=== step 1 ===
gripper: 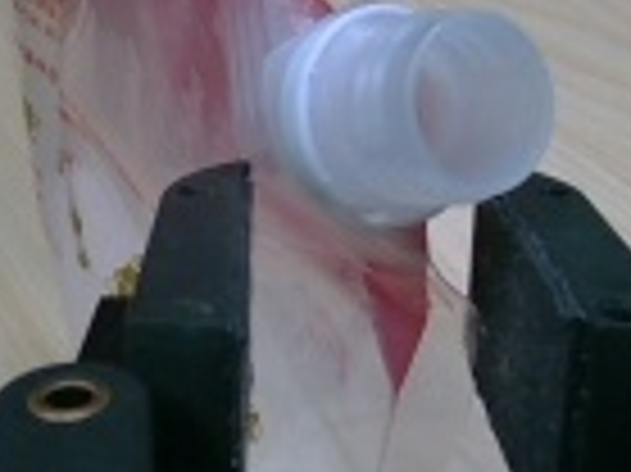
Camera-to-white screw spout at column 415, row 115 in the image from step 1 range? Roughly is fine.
The distance from the camera to the white screw spout at column 415, row 115 in the image from step 1 is 9 centimetres.
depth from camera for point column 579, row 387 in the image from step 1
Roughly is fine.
In camera coordinates, point column 579, row 387 in the image from step 1 has a depth of 8 centimetres.
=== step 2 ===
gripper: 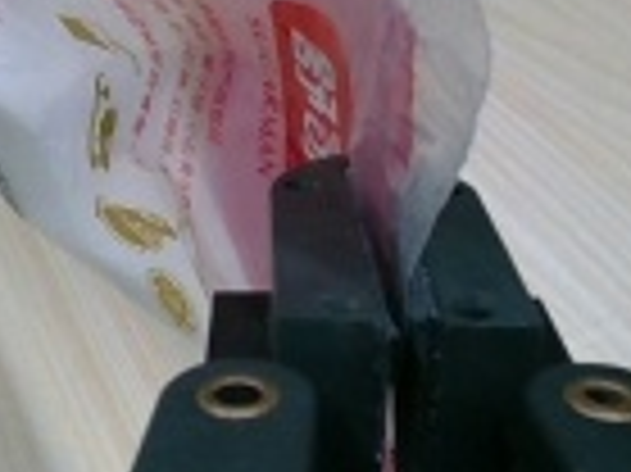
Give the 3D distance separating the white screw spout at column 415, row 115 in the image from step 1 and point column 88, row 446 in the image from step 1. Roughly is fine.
The segment joining the white screw spout at column 415, row 115 in the image from step 1 and point column 88, row 446 in the image from step 1 has a length of 4 centimetres.
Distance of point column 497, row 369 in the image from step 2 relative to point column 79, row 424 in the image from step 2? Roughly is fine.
A string stretched from point column 79, row 424 in the image from step 2 to point column 497, row 369 in the image from step 2 would measure 25 centimetres.
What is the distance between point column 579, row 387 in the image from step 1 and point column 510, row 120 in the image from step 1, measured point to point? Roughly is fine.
Between point column 579, row 387 in the image from step 1 and point column 510, row 120 in the image from step 1, the distance is 2 centimetres.
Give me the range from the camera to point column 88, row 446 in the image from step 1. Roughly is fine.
The estimated depth of point column 88, row 446 in the image from step 1 from the camera is 6 centimetres.
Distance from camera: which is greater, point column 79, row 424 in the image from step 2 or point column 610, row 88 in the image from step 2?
Between point column 79, row 424 in the image from step 2 and point column 610, row 88 in the image from step 2, the greater distance from the camera belongs to point column 610, row 88 in the image from step 2.
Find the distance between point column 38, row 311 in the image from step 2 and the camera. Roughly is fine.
From the lens, point column 38, row 311 in the image from step 2 is about 33 centimetres away.
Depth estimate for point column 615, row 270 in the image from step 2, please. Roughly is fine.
The camera depth at point column 615, row 270 in the image from step 2 is 34 centimetres.
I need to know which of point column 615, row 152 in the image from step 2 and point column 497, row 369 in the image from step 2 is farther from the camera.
Between point column 615, row 152 in the image from step 2 and point column 497, row 369 in the image from step 2, the more distant from the lens is point column 615, row 152 in the image from step 2.
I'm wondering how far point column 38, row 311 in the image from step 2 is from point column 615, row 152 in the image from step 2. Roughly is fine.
The Euclidean distance from point column 615, row 152 in the image from step 2 to point column 38, row 311 in the image from step 2 measures 22 centimetres.
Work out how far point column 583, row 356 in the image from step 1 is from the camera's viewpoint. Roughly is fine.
In camera coordinates, point column 583, row 356 in the image from step 1 has a depth of 8 centimetres.
